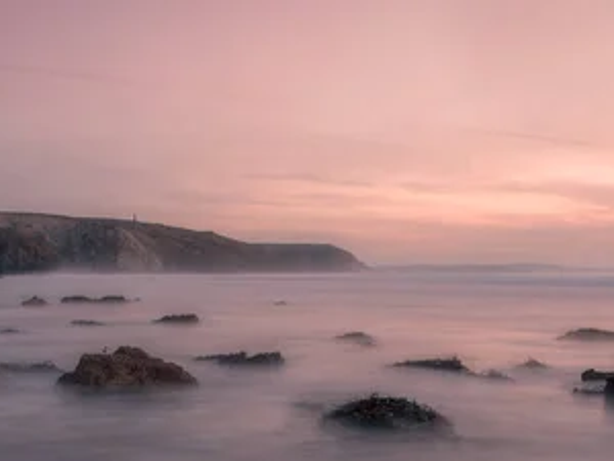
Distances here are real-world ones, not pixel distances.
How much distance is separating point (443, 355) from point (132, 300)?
3086 centimetres

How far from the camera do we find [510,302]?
2231 inches

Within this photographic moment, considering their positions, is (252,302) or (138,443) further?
(252,302)

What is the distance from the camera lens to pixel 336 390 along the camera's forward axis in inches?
663

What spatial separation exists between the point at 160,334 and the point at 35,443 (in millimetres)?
17314

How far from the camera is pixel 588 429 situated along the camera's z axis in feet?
43.6

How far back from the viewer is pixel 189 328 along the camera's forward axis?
3215cm

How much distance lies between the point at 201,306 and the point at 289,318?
34.3 feet

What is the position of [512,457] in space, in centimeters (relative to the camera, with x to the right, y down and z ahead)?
(233, 258, 1142)

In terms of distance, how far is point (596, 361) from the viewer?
22.1 m

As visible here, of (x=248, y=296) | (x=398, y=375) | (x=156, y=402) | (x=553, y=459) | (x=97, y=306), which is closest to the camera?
(x=553, y=459)

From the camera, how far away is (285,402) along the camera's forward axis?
601 inches

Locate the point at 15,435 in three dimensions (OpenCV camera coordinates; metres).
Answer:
(-3.57, 2.51, 11.97)

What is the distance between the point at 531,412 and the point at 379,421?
10.5 feet

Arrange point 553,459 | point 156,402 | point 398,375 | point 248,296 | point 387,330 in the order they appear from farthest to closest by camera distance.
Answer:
point 248,296
point 387,330
point 398,375
point 156,402
point 553,459

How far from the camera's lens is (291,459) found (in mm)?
10858

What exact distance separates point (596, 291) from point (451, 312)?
34.2 m

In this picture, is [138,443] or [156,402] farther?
[156,402]

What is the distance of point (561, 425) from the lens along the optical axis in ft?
44.7

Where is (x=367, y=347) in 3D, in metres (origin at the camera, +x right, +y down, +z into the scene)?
(1.54, 2.99, 25.53)

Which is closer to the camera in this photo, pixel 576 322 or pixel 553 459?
pixel 553 459

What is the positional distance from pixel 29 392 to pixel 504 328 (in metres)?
21.6

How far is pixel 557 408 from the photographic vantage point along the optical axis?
15.0 meters
